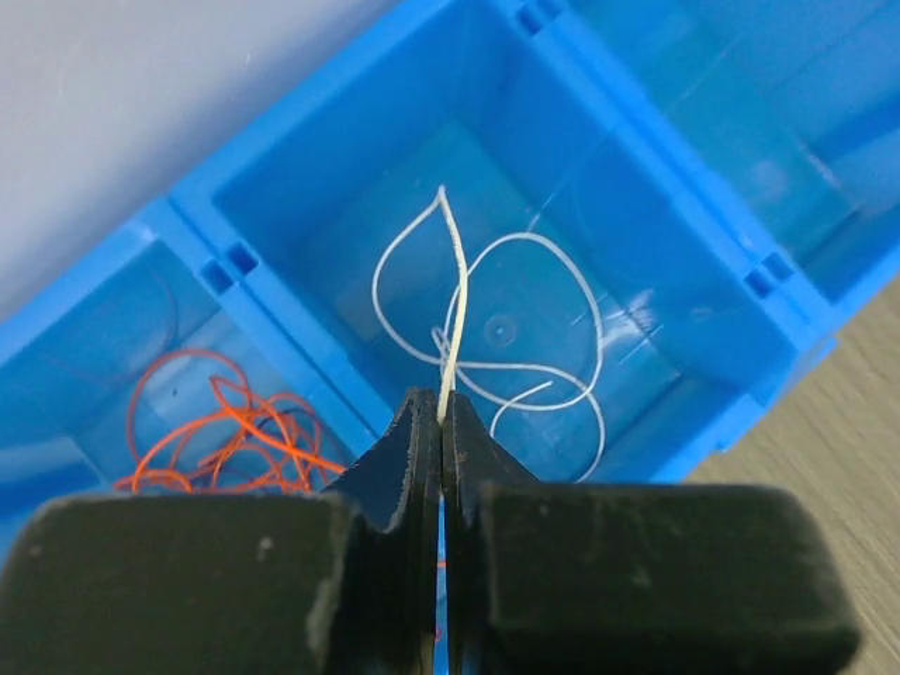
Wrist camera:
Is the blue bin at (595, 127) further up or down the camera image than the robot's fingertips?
up
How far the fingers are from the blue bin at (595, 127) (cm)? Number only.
13.6
